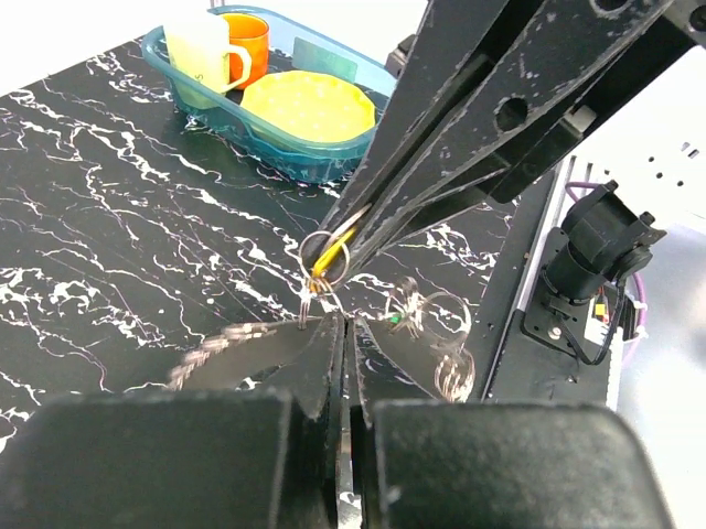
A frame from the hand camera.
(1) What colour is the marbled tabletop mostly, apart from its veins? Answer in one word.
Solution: Black
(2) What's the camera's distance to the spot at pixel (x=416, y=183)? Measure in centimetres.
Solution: 12.9 centimeters
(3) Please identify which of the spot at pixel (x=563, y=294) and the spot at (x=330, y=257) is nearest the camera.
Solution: the spot at (x=330, y=257)
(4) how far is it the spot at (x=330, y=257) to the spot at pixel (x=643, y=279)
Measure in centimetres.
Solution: 60.4 centimeters
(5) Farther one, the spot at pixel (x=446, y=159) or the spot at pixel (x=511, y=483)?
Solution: the spot at pixel (x=446, y=159)
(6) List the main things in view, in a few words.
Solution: Bin of dishes, marbled surface, metal rings, robot parts
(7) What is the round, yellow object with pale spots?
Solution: It looks like a plate or shallow dish.
